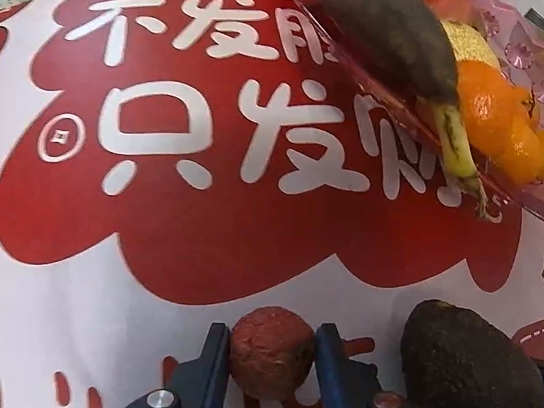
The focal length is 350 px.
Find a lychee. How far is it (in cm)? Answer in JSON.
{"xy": [270, 355], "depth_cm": 10.5}
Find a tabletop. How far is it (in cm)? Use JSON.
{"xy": [41, 317], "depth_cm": 11.9}
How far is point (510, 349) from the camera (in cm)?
10.5
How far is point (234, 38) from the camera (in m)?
0.193
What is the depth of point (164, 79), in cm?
17.0
